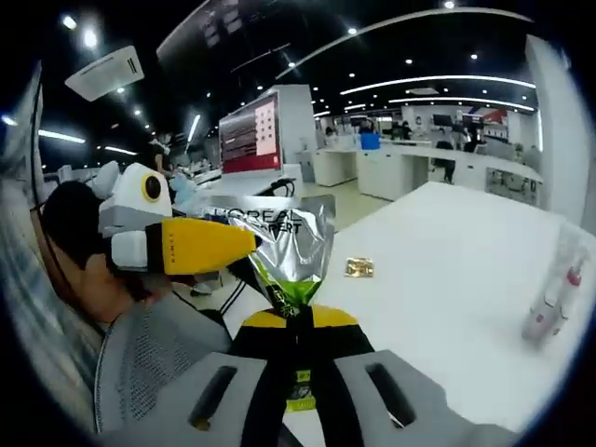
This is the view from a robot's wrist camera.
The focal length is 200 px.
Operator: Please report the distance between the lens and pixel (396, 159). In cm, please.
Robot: 241.5 cm
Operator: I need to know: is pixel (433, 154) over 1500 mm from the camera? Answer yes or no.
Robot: yes
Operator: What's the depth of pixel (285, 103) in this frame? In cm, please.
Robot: 414.0 cm
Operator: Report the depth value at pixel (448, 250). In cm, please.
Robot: 38.7 cm
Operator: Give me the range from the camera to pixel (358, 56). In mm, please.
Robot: 2932 mm
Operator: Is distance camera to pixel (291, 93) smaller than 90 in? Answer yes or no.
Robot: no
